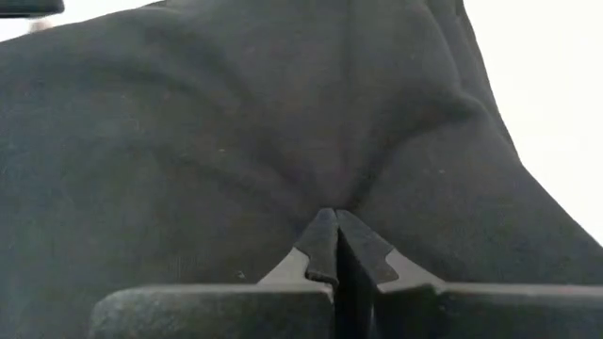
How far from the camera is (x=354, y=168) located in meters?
0.137

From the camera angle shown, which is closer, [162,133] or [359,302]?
[359,302]

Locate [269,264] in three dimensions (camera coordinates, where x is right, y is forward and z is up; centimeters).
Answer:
(-1.3, 12.8, -3.9)

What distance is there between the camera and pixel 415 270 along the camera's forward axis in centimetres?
6.4

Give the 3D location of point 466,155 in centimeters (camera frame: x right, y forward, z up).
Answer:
(7.2, 13.2, 0.7)

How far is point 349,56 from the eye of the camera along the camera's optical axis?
153mm

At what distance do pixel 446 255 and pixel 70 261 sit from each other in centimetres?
16.0

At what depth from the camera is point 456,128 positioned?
0.138m

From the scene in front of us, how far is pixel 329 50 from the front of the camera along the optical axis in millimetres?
155

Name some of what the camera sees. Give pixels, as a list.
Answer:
- black garment (332, 202)

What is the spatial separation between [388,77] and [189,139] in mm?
100

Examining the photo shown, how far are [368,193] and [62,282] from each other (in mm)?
140

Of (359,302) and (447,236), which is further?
(447,236)

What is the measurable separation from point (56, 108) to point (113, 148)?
43 millimetres

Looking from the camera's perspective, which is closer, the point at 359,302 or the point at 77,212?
the point at 359,302

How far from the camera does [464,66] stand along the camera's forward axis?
0.490ft

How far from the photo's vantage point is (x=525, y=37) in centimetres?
16.5

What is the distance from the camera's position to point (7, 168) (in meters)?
0.149
